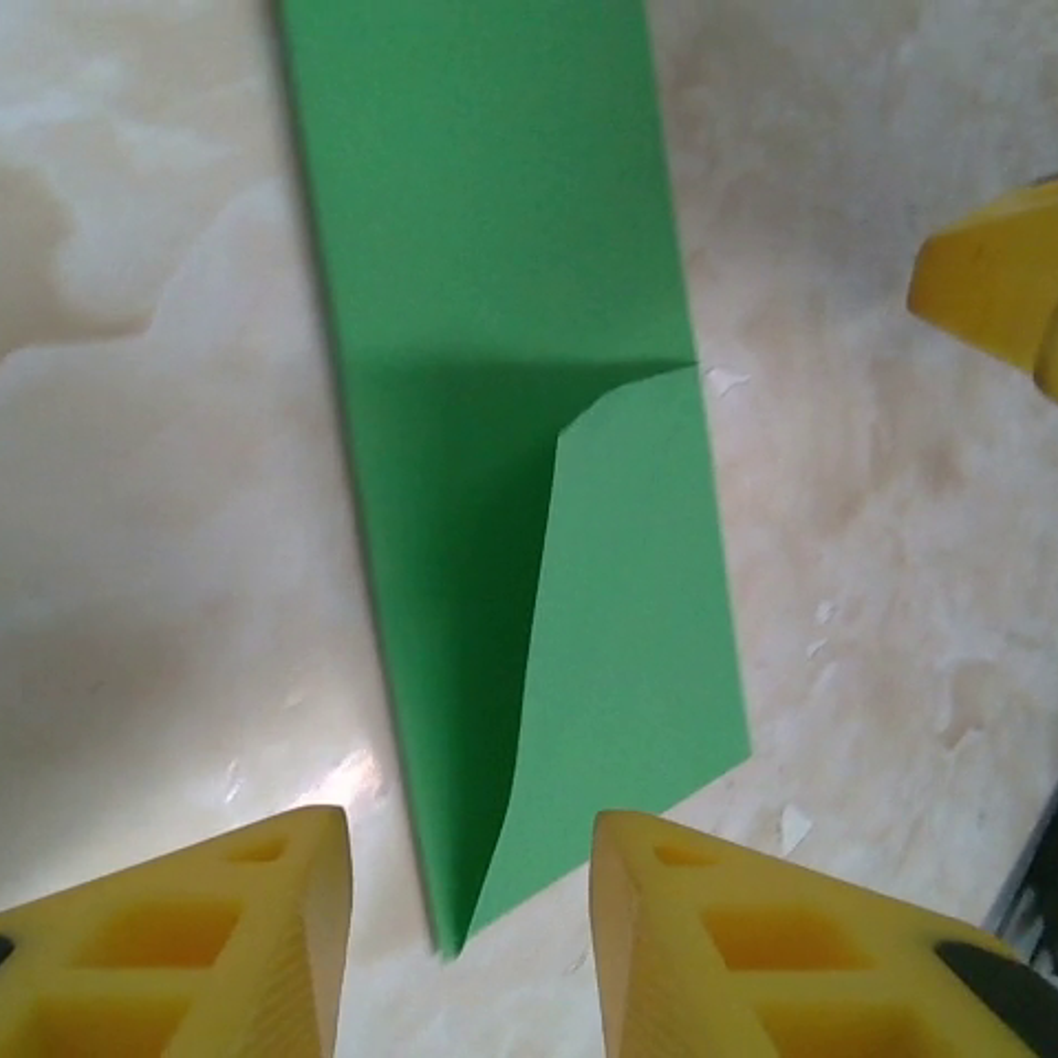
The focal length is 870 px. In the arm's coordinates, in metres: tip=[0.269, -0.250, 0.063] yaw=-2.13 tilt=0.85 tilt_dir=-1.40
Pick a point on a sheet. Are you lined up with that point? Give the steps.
Sheet: pixel (490, 331)
Going straight down, the gripper lands at: (263, 779)
Error right in the image ~ 0.042 m
Error up in the image ~ 0.077 m
Image right, in the arm's axes = (cos(yaw), sin(yaw)) = (cos(-2.13), sin(-2.13)) = (-0.531, -0.848)
Image up, in the arm's axes = (-sin(yaw), cos(yaw)) = (0.848, -0.531)
Move = error right * image right + error up * image up = 0.042 * (-0.531, -0.848) + 0.077 * (0.848, -0.531) = (0.043, -0.077) m
Target = tip + move = (0.269, -0.250) + (0.043, -0.077) = (0.312, -0.327) m
Length of the move = sqrt(0.043**2 + (-0.077)**2) = 0.088 m
Lined up (within 0.02 m)? 0.088 >= 0.02, so no
